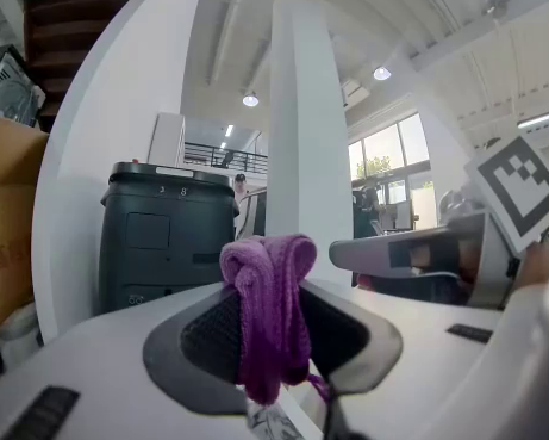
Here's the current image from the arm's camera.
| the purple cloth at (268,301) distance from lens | 0.1 meters |
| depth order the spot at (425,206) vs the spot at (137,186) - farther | the spot at (425,206) |
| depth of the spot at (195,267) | 0.6 meters |
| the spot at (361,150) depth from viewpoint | 6.0 meters |
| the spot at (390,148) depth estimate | 5.0 meters |
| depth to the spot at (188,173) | 0.6 meters |
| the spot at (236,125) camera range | 5.5 meters |
